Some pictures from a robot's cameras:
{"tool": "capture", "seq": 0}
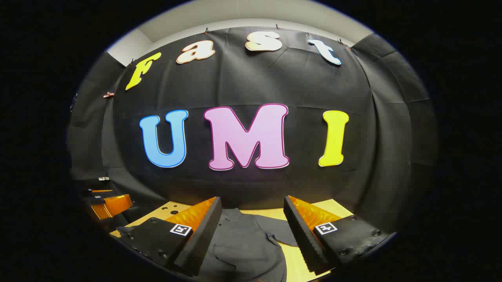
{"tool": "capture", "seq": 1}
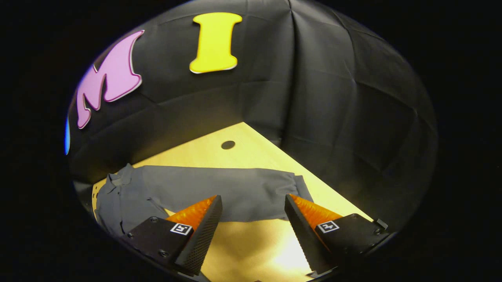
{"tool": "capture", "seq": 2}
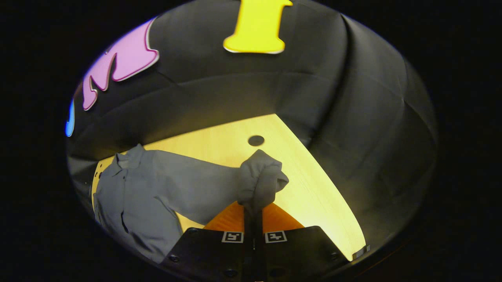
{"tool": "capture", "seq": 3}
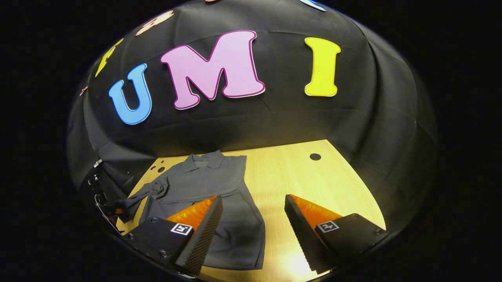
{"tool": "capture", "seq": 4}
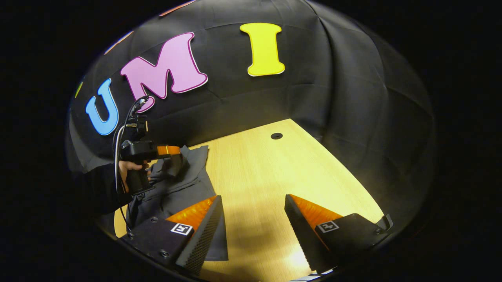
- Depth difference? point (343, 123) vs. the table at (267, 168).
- 9.4 cm
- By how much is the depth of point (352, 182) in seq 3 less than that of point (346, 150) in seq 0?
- 18.6 cm
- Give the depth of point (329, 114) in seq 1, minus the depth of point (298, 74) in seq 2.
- 14.2 cm
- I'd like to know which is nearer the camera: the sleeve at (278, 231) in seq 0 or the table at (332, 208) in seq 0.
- the sleeve
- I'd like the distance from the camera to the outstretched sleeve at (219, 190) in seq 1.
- 30.0 cm
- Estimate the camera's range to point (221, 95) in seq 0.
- 48.4 cm
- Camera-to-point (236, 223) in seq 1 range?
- 22.4 cm
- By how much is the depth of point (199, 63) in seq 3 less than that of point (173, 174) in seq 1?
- 6.9 cm
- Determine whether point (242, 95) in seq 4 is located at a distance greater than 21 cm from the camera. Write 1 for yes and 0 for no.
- 1
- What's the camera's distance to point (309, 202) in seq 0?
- 61.3 cm
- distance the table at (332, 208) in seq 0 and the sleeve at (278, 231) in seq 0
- 35.2 cm
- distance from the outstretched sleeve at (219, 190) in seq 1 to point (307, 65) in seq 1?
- 58.5 cm
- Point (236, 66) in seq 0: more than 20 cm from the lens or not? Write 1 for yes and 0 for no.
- 1
